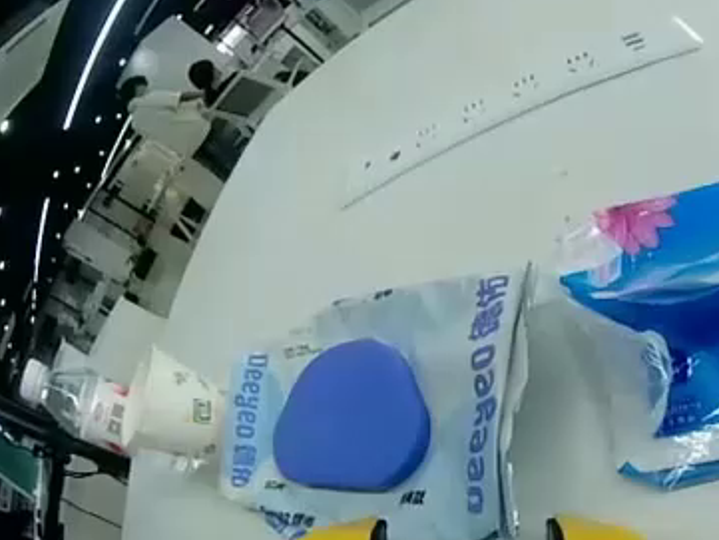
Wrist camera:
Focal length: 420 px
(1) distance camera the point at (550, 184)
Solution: 196 millimetres.
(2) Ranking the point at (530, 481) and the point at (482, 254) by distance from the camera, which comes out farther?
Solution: The point at (482, 254).
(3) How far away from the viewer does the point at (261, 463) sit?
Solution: 232 millimetres.
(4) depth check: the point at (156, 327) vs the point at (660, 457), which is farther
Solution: The point at (156, 327).
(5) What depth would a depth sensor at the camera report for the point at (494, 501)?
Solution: 109 millimetres.
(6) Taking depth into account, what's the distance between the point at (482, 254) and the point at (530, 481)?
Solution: 114 millimetres.
